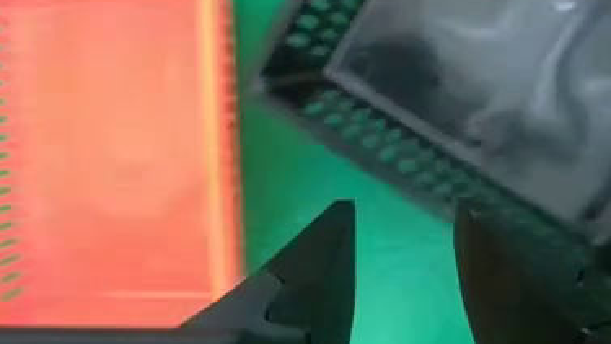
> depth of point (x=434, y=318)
22.2 centimetres
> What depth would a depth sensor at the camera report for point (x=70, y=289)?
24.8 centimetres
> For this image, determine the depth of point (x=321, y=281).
7.1 centimetres
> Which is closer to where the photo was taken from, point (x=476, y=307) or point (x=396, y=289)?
point (x=476, y=307)
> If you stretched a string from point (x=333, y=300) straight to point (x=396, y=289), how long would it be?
15.8 centimetres
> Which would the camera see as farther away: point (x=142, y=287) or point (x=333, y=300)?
point (x=142, y=287)
